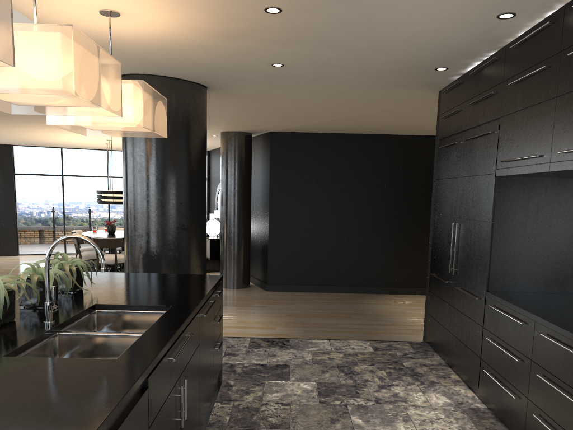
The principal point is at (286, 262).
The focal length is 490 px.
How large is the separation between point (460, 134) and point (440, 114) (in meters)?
0.61

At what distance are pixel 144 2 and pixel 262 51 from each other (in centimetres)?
109

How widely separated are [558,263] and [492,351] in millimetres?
804

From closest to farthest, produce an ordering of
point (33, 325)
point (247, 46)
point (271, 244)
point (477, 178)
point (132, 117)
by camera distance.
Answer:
point (33, 325), point (132, 117), point (247, 46), point (477, 178), point (271, 244)

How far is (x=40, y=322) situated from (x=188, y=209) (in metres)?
2.67

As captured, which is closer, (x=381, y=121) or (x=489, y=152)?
(x=489, y=152)

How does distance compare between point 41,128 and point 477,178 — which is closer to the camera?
point 477,178

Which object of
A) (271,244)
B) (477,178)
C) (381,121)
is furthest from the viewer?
(271,244)

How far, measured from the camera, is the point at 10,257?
12.0m

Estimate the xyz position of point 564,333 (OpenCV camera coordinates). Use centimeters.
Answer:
(143, 37, 255)

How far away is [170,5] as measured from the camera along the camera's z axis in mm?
2805

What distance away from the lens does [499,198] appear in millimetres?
3467

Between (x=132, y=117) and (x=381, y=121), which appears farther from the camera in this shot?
(x=381, y=121)

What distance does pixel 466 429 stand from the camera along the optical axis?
317cm

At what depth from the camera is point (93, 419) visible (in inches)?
53.1

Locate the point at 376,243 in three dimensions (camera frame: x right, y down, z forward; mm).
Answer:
(1565, -321, 8555)

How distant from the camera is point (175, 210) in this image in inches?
187

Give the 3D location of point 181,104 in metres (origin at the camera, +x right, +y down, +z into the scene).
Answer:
(-1.00, -1.49, 4.66)

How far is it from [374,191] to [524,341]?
18.8ft

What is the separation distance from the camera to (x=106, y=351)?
227cm

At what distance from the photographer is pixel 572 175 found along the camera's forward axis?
309 centimetres

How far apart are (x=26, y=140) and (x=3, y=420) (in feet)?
37.3

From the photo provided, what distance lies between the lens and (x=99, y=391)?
1.53 metres
